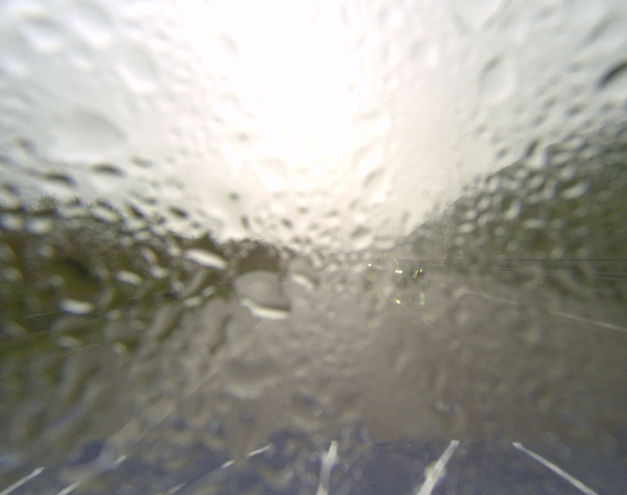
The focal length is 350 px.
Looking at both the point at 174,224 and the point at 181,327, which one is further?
the point at 174,224

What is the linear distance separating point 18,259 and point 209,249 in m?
23.3

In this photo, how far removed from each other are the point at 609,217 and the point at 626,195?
42.1 ft

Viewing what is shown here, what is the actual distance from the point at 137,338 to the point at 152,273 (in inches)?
494

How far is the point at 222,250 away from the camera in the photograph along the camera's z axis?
40084mm

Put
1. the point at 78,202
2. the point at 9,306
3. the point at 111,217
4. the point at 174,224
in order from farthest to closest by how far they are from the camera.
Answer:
the point at 174,224
the point at 111,217
the point at 78,202
the point at 9,306

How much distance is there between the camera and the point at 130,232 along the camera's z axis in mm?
24880

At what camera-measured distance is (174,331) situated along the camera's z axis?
29.8 ft

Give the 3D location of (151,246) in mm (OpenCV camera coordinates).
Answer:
(-11398, 18, 25973)

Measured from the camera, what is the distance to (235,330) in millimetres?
8965

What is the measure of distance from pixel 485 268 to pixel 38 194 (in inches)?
1069

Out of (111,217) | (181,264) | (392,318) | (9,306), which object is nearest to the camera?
(392,318)

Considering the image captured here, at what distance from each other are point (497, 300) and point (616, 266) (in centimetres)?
491

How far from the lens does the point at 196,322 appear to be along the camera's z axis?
10525mm

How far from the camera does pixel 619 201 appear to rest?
61.3m

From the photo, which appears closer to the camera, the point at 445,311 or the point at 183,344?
the point at 183,344

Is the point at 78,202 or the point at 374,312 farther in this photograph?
the point at 78,202

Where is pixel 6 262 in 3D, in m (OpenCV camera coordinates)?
(-10.36, 0.57, 12.74)

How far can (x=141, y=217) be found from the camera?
28.0m

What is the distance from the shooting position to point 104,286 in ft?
49.8

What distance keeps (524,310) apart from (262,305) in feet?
29.8

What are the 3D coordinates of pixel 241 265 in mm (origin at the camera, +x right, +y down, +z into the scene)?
(-7462, 2012, 38228)

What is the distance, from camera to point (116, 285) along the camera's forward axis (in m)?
16.1
